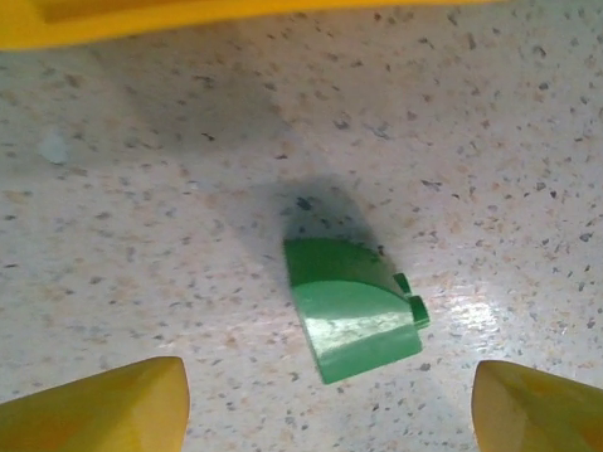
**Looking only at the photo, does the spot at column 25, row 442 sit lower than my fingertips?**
Yes.

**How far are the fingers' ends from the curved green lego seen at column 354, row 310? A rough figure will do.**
4 cm from the fingertips.

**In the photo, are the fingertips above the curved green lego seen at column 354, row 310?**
No.

